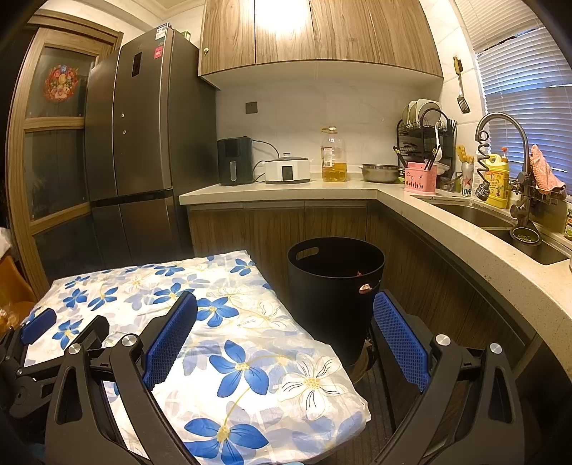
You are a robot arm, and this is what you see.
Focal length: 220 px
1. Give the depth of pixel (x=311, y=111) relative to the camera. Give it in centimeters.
135.3 cm.
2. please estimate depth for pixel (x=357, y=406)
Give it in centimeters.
20.9 cm.
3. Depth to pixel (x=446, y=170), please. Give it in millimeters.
978 mm.
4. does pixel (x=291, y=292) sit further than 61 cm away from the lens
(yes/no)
No.
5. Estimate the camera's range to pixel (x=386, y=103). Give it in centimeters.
125.7 cm.
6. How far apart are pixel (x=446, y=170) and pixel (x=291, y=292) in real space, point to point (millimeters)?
1146 mm.
